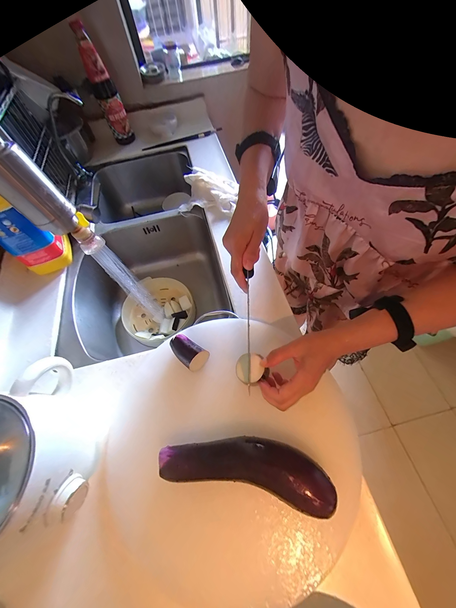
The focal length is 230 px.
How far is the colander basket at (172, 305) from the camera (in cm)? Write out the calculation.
Opposite edges: (120, 313), (195, 313)
Actual size ≈ 21.4 cm
Size in pixels = 195 − 120 = 75 px
Depth = focal length × actual size / size in pixels = 230 × 21.4 / 75 = 65.6 cm
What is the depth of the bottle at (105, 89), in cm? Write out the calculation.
Opposite edges: (69, 19), (130, 143)
Actual size ≈ 39.0 cm
Size in pixels = √((130 − 69)² + (143 − 19)²) = 138 px
Depth = focal length × actual size / size in pixels = 230 × 39.0 / 138 = 65.0 cm
